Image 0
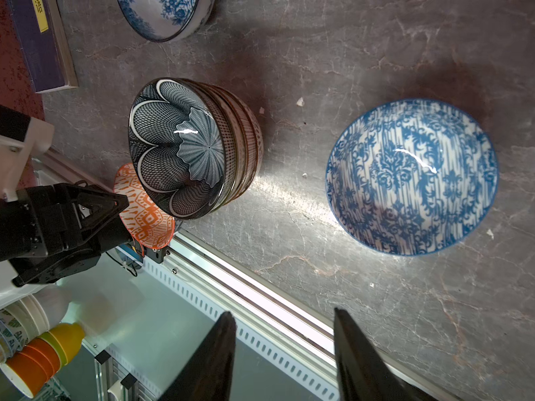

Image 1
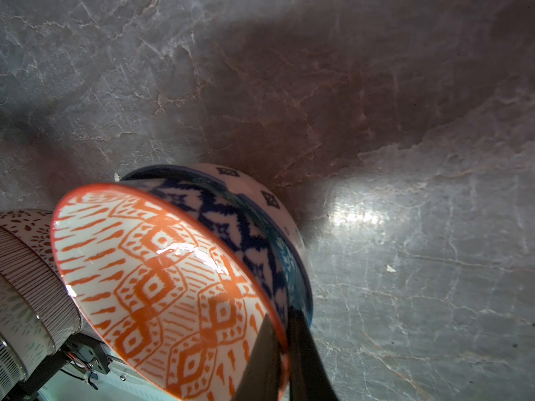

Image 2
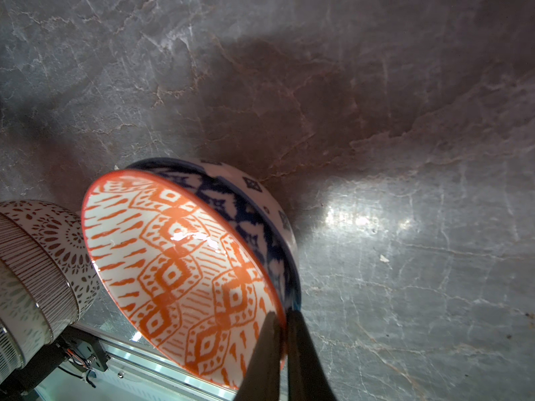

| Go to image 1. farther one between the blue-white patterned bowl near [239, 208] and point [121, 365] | point [121, 365] |
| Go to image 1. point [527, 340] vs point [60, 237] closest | point [60, 237] |
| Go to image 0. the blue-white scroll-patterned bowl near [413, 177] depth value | 21 centimetres |
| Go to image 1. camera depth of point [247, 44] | 12 centimetres |
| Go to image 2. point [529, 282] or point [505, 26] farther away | point [529, 282] |
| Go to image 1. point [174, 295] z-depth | 15 centimetres |
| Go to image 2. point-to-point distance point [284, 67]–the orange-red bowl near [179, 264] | 13 centimetres |
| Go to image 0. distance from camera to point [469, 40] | 17 centimetres |
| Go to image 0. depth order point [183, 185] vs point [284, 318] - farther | point [284, 318] |
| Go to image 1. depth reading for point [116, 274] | 13 centimetres |
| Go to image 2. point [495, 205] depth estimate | 11 centimetres |
